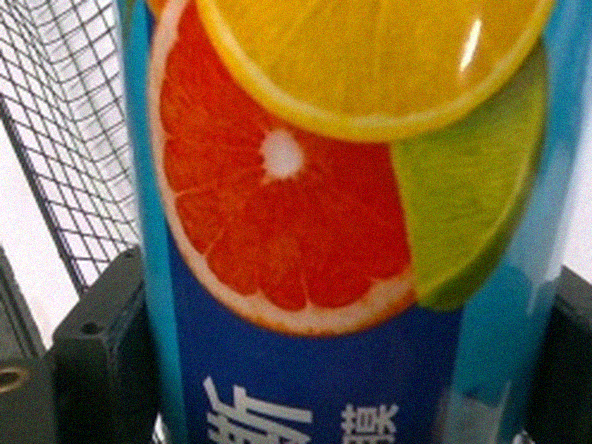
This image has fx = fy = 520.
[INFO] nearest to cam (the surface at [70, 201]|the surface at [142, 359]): The surface at [142, 359]
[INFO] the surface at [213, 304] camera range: 0.061 m
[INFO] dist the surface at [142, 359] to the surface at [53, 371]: 0.013 m
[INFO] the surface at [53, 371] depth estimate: 0.066 m
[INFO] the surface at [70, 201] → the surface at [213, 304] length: 0.190 m
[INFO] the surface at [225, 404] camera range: 0.065 m
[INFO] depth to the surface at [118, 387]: 0.068 m
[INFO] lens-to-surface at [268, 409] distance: 0.063 m
